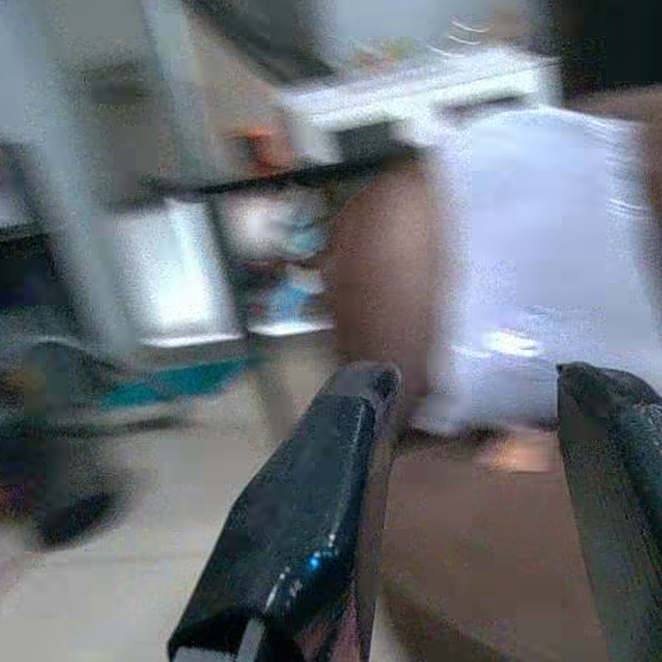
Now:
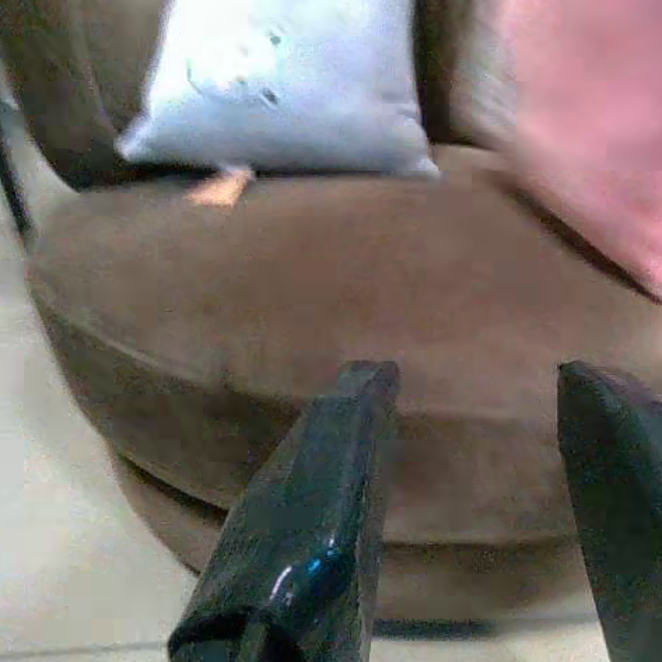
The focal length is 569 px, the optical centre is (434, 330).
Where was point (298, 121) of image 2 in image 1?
hidden
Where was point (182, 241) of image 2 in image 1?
[507, 515]
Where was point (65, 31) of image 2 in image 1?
[384, 337]
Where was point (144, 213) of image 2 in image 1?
[461, 484]
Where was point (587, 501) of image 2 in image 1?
on the gripper
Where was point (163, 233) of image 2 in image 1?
[486, 506]
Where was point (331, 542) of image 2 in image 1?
on the gripper
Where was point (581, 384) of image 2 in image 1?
on the gripper
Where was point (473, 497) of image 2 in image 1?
out of view
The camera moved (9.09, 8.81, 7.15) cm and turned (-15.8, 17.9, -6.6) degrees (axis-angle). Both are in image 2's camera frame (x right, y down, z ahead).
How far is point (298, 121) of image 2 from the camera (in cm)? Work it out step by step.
Same point in image 1: hidden, so can't triangulate
Depth ≈ 50.5 cm
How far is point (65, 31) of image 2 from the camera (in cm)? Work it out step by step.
Same point in image 1: (384, 337)
Lens distortion: too large to triangulate
Depth ≈ 49.7 cm
